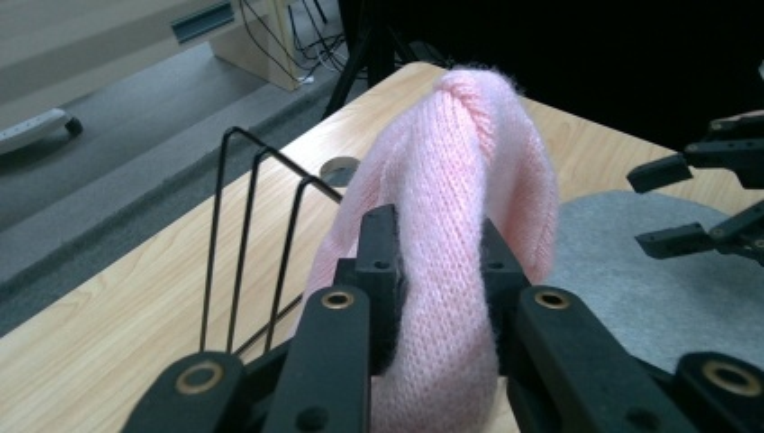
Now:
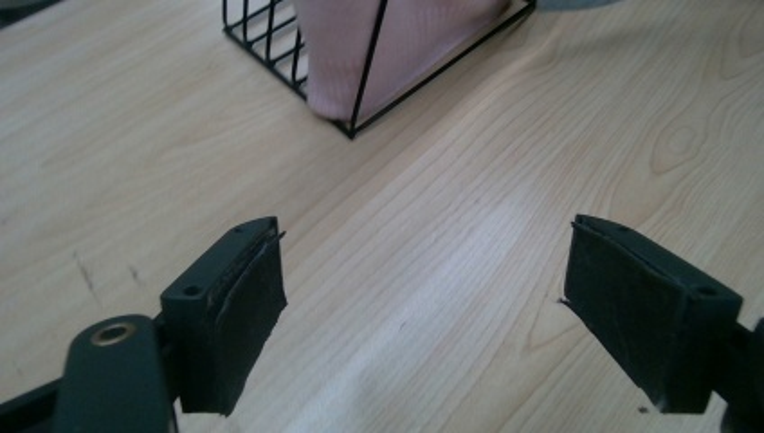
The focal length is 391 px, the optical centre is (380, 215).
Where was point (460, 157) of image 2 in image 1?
out of view
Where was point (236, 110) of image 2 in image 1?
out of view
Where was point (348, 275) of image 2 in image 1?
out of view
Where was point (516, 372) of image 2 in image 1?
out of view
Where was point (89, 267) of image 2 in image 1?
out of view
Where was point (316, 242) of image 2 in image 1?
out of view
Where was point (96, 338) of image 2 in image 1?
on the gripper
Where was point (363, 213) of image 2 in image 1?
out of view
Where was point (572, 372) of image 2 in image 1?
out of view
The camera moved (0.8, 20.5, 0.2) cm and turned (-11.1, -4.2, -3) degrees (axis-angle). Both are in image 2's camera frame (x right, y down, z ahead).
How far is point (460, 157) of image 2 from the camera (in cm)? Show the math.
Same point in image 1: out of view, so can't triangulate
Depth: about 23.0 cm
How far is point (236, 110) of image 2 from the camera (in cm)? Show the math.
Same point in image 1: out of view, so can't triangulate
Depth: about 26.3 cm
